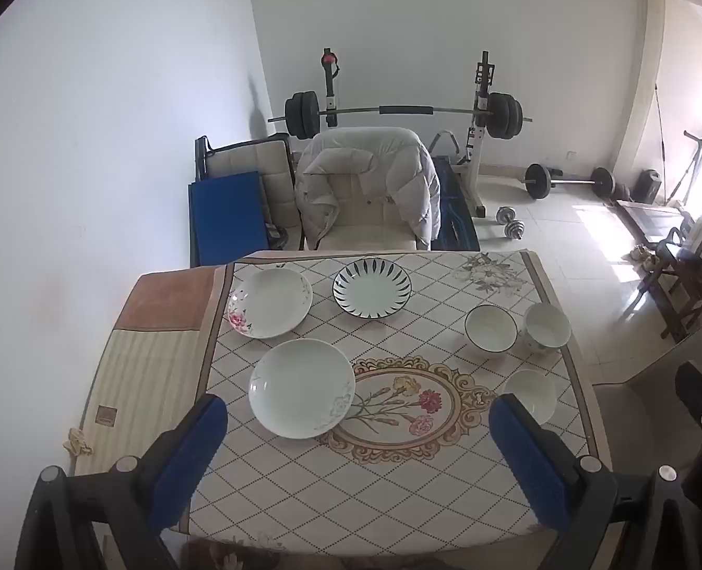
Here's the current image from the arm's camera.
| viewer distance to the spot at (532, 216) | 2.02 m |
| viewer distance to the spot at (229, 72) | 1.36 m |
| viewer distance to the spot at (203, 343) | 0.68 m |
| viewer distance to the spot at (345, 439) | 0.52 m |
